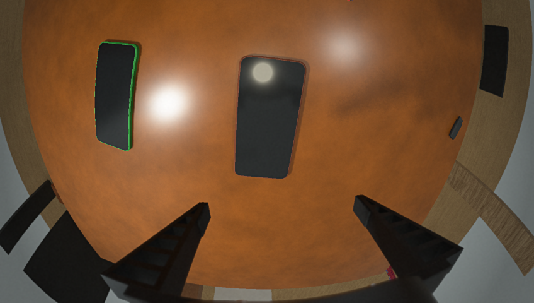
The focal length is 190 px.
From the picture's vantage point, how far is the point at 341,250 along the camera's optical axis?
1.187 feet

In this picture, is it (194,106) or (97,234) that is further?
(97,234)

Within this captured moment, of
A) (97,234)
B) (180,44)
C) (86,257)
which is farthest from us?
(86,257)

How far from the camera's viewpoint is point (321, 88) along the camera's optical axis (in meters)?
0.212

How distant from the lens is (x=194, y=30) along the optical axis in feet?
0.579

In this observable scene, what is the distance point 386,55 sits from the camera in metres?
0.190

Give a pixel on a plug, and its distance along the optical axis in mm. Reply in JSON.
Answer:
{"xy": [456, 128], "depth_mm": 226}

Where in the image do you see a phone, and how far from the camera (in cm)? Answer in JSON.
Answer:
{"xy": [267, 115], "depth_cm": 21.7}

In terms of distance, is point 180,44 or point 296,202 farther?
point 296,202

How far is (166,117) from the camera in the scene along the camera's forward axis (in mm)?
222

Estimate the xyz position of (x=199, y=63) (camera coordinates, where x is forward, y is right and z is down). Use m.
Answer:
(0.194, -0.076, -0.099)

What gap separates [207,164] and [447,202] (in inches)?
114.05

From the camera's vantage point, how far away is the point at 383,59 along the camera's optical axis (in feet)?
0.633

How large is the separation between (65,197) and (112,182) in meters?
0.254

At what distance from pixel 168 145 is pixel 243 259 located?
0.279 metres

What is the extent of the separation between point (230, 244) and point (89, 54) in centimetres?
40.4

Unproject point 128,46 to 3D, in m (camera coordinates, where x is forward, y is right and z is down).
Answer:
(0.168, -0.169, -0.126)

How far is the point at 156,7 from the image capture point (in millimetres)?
157

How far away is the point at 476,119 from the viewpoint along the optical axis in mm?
1151
